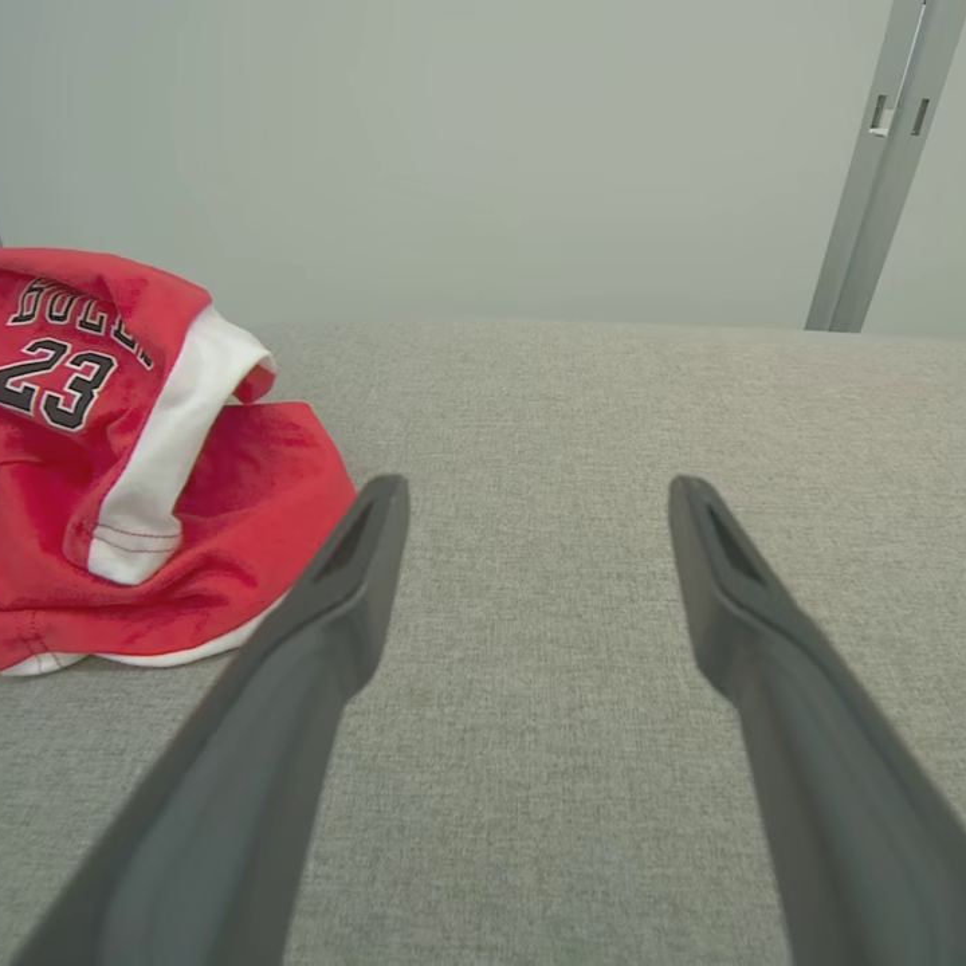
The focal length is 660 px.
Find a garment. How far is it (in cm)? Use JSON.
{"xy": [121, 501], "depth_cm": 20.2}
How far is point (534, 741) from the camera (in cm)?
19.8
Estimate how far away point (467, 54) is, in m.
0.640
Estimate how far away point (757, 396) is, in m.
0.366
